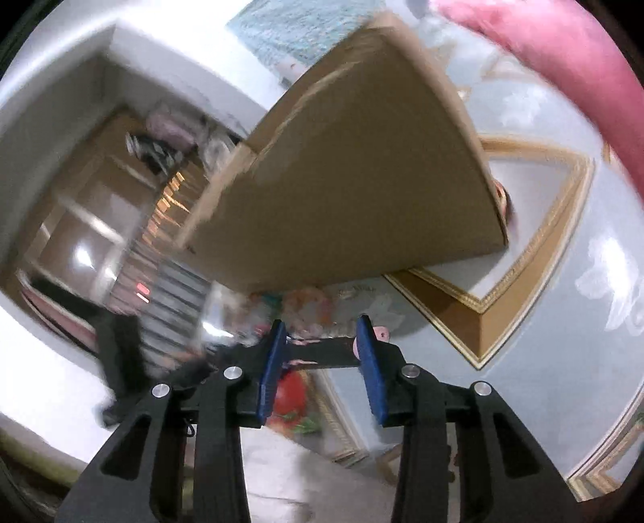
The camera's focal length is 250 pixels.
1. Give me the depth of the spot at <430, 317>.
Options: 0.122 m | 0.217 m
0.122 m
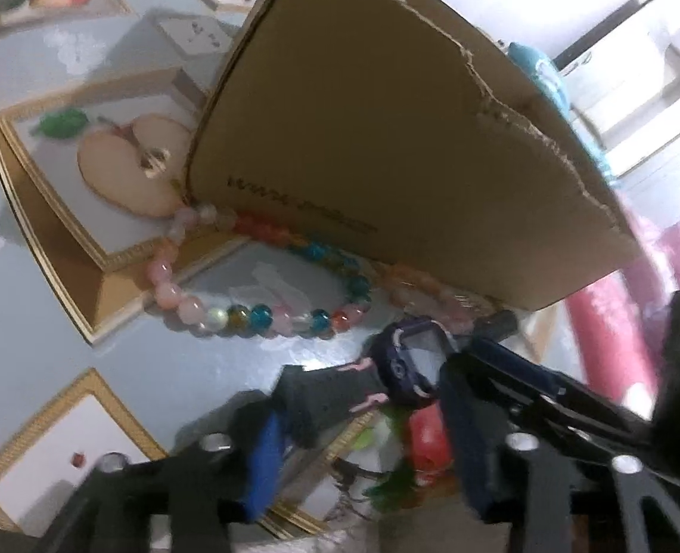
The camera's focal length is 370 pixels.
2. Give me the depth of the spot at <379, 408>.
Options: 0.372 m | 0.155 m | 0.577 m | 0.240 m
0.155 m
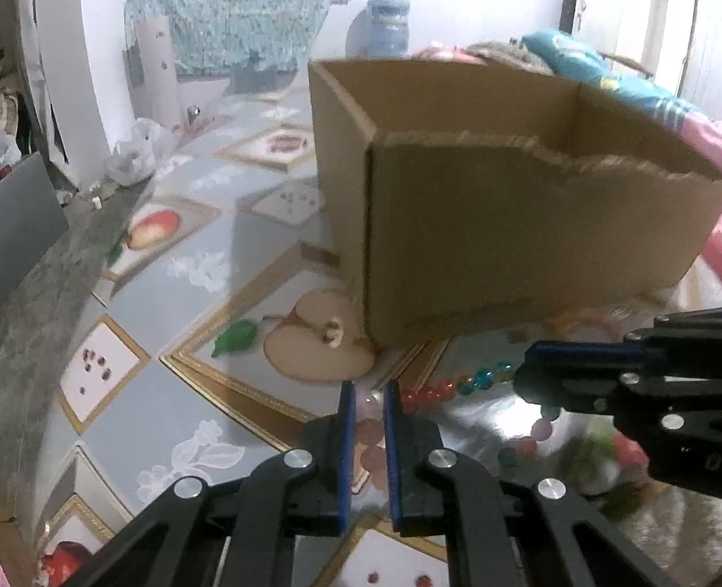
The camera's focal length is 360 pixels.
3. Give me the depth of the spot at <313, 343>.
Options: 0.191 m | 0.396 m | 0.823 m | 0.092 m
0.191 m
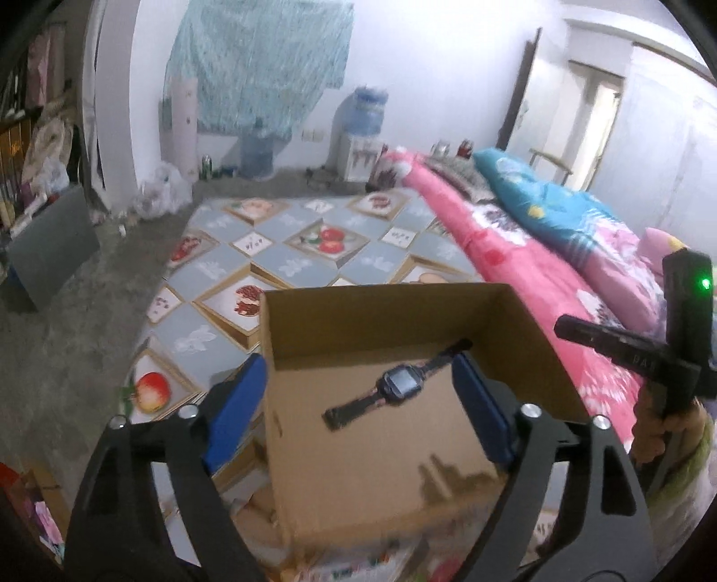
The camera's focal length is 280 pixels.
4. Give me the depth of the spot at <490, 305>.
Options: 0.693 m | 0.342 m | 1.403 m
0.342 m
